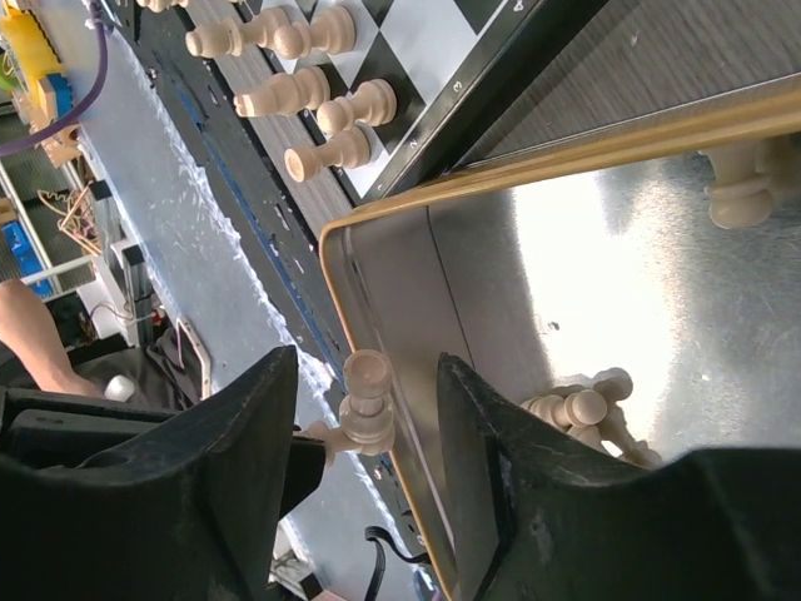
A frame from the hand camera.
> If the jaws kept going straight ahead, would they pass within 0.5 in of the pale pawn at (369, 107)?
no
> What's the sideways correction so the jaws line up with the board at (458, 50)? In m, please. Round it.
That's 0.03 m right.
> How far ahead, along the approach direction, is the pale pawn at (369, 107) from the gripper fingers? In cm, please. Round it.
Approximately 9 cm.
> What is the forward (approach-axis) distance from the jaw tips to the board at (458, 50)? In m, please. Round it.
0.08 m from the fingertips.
